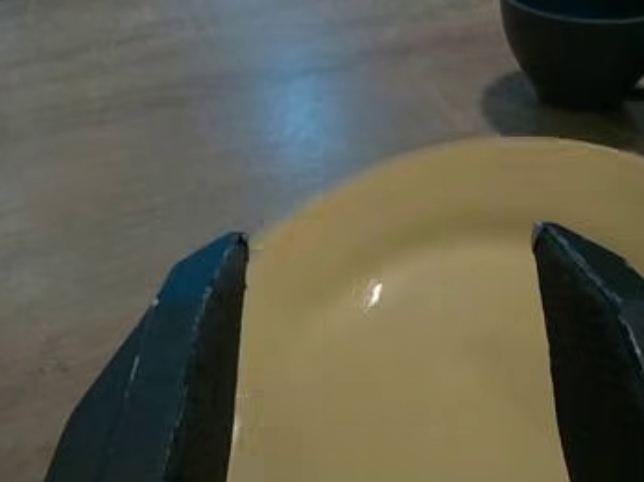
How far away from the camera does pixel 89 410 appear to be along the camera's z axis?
2.99 inches

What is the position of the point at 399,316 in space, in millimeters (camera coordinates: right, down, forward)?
(28, 26, 273)

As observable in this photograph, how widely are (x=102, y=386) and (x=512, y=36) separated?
339 mm

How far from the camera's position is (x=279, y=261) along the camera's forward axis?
0.928 ft

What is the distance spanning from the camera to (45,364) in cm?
29.3

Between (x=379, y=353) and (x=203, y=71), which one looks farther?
(x=203, y=71)

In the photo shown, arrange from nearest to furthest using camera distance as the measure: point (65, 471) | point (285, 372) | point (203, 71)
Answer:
point (65, 471) < point (285, 372) < point (203, 71)

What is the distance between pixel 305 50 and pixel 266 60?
25 millimetres

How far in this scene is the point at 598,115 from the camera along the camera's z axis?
0.38 m

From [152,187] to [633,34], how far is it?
9.32 inches

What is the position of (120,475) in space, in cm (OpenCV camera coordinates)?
(-1.7, 2.0, 6.8)

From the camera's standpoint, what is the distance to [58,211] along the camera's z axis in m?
0.37

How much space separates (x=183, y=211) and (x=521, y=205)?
0.16m

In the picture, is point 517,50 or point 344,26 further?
point 344,26

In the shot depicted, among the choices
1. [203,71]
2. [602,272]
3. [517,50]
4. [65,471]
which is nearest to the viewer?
[65,471]

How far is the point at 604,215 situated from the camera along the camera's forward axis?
0.928ft

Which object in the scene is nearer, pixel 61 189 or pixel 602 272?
pixel 602 272

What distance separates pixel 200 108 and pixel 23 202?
11.2cm

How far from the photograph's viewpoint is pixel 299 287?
0.28m

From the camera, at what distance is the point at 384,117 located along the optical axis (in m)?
0.40

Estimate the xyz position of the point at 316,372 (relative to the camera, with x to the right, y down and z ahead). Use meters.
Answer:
(-0.001, 0.043, 0.260)

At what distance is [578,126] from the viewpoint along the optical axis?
37.5cm

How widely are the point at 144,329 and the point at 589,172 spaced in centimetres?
24.3
